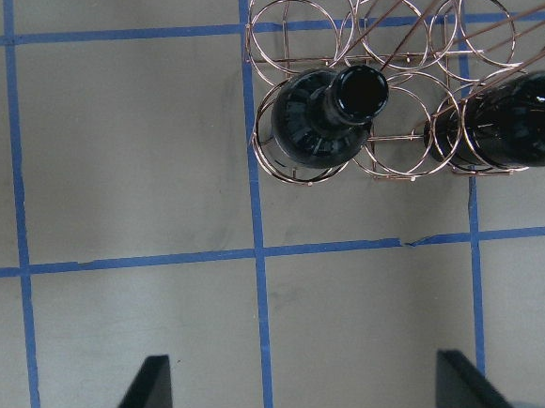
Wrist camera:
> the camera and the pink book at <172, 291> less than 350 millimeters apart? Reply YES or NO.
I don't see a pink book.
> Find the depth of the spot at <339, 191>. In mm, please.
469 millimeters
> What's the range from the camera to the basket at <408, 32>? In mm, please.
468 millimeters
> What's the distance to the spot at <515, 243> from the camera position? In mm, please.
483 millimeters
